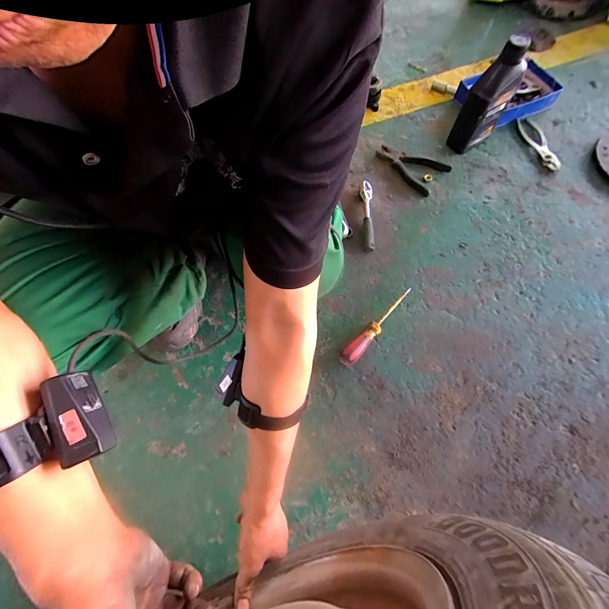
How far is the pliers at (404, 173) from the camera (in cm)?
74.7
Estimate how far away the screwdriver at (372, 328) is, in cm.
60.4
